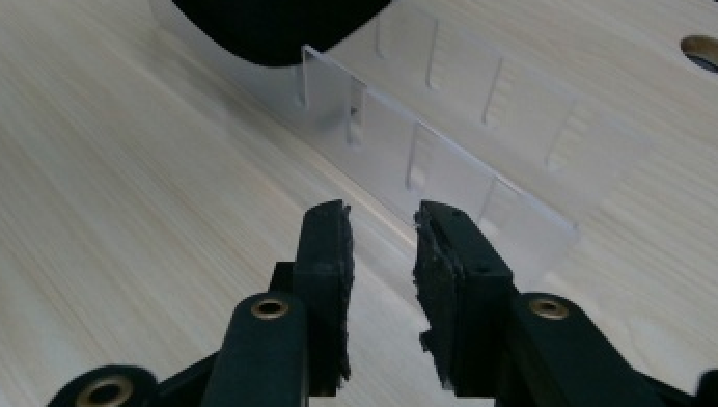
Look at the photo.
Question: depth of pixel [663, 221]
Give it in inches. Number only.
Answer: 10.0

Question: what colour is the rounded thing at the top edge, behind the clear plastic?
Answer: it's black.

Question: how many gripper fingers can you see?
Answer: two fingers

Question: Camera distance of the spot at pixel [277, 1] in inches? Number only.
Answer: 8.0

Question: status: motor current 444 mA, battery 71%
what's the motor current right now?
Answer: 444 mA

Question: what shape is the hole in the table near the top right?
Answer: round

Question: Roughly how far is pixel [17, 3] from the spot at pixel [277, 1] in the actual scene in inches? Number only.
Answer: 9.3

